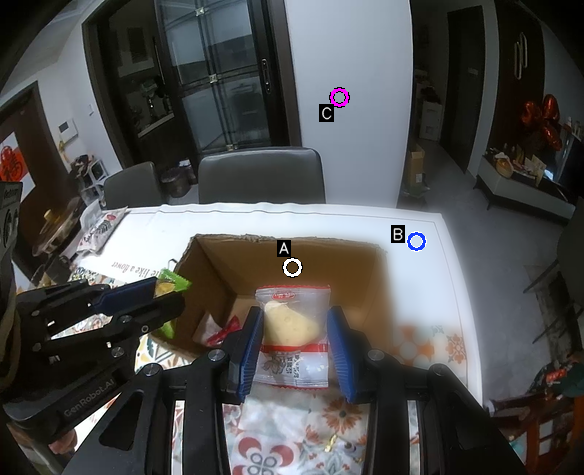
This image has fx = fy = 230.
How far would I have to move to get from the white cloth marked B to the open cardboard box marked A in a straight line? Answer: That's roughly 29.9 centimeters.
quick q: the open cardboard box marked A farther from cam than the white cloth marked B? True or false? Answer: False
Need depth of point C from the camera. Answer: About 92.8 centimeters.
